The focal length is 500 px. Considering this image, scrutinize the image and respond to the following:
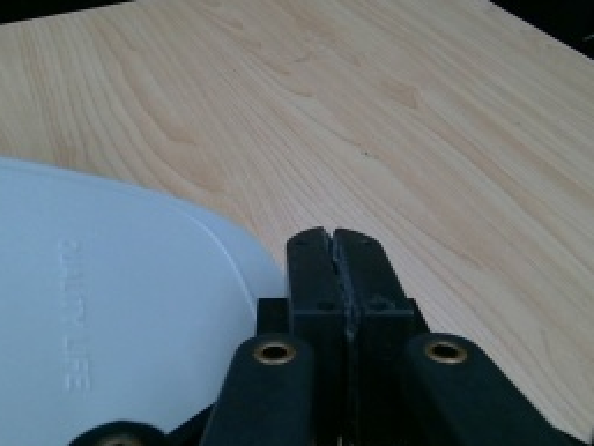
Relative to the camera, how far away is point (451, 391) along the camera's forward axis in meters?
0.063

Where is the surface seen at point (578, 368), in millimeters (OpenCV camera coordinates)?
(128, 66, 228)

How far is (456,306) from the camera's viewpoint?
248 mm

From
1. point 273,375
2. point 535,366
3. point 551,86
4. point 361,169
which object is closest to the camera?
point 273,375

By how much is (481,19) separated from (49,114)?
1.247 feet

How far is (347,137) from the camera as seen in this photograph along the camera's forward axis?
337mm

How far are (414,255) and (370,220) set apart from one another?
0.033 metres

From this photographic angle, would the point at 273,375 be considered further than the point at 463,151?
No

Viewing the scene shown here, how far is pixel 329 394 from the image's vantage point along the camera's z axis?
0.081 m

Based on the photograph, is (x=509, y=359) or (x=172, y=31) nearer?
(x=509, y=359)

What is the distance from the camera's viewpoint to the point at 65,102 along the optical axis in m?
0.349

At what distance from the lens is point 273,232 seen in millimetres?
276

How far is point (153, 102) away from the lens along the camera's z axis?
1.161ft

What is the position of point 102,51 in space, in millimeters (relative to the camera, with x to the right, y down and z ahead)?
(-154, -136, 397)

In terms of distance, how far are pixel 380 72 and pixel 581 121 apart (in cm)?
14.9

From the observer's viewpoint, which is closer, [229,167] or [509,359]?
[509,359]

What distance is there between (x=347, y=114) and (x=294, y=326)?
0.292m

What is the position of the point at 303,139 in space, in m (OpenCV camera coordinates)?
(0.004, -0.055, 0.334)

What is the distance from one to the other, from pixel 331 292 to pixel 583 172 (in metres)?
0.300

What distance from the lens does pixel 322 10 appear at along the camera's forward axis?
466 mm

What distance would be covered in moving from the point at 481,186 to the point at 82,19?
35.8 cm

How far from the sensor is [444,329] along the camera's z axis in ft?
0.781

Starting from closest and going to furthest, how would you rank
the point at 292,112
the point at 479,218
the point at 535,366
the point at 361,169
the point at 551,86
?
the point at 535,366 < the point at 479,218 < the point at 361,169 < the point at 292,112 < the point at 551,86
